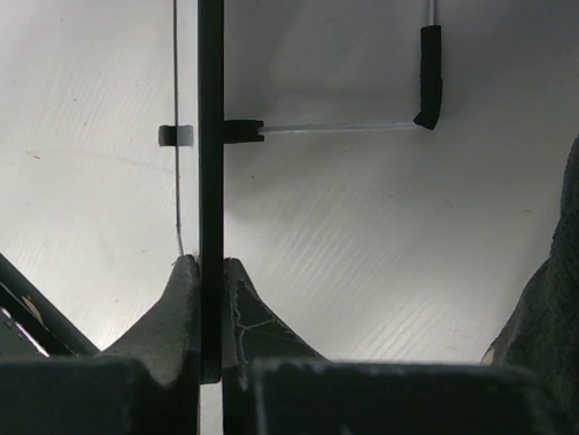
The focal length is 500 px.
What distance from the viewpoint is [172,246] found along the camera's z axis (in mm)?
358

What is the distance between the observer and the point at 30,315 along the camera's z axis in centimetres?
43.0

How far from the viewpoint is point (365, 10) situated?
28.3cm

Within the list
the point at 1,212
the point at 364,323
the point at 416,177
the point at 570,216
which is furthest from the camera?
the point at 1,212

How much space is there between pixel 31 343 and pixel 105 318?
99mm

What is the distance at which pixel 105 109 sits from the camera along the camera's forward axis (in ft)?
1.172

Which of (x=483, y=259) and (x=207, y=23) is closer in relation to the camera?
(x=207, y=23)

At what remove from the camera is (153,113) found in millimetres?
343

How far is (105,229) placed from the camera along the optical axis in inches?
14.87

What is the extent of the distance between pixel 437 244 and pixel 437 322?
46 millimetres

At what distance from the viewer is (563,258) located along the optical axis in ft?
0.490

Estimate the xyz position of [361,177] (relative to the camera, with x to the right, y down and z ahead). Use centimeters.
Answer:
(4.1, -2.3, 30.1)

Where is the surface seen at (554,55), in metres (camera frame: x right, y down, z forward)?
(0.127, -0.079, 0.260)

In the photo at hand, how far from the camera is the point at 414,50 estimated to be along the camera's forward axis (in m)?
0.279

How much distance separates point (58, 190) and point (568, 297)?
36.6 cm

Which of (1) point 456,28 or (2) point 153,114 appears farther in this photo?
(2) point 153,114

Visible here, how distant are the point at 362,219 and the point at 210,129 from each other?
0.205 meters

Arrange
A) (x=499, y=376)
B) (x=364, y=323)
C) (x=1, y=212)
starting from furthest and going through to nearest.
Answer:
(x=1, y=212)
(x=364, y=323)
(x=499, y=376)

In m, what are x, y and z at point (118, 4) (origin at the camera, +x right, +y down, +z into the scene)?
(-0.121, -0.152, 0.337)

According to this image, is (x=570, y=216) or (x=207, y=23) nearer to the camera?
(x=207, y=23)

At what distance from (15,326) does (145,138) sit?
236 millimetres

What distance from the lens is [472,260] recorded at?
0.289m

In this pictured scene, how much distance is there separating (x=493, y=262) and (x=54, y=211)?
325mm
